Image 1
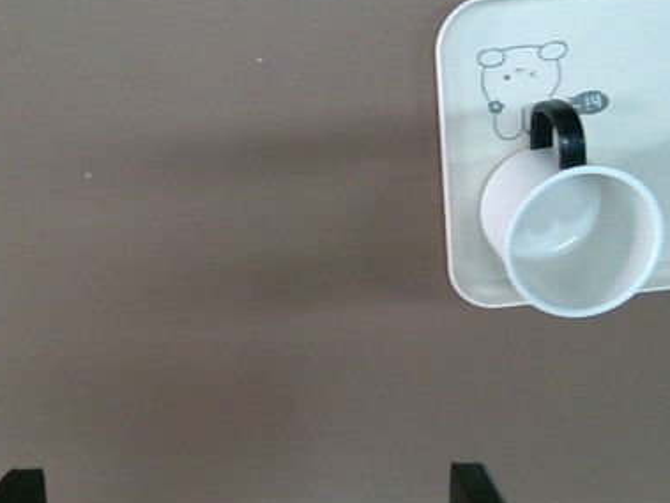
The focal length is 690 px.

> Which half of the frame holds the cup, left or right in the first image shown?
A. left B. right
B
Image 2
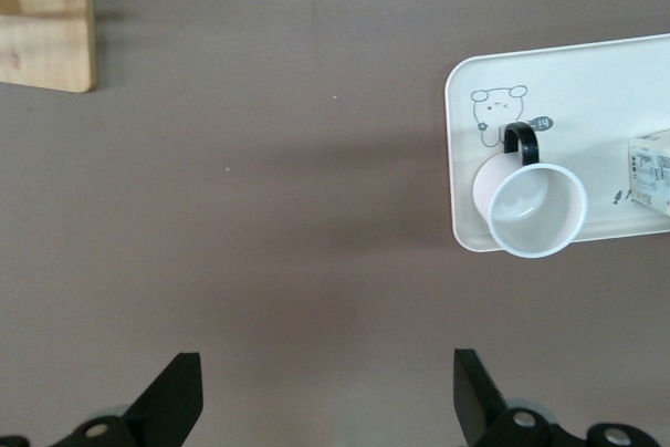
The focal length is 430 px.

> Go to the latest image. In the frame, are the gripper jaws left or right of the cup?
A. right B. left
B
